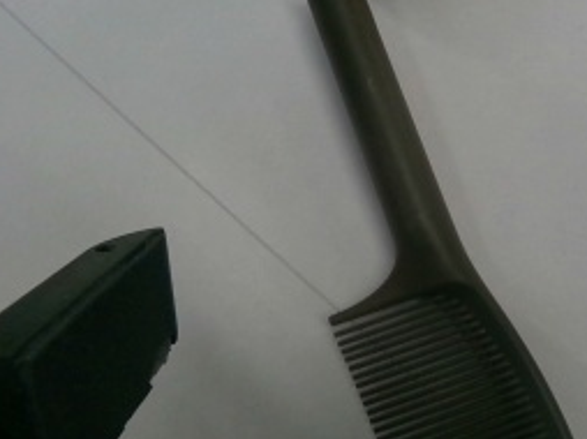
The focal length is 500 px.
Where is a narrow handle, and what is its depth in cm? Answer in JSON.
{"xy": [424, 234], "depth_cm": 15.1}
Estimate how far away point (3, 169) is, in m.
0.174
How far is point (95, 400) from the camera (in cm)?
6.8
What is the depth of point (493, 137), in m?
0.168
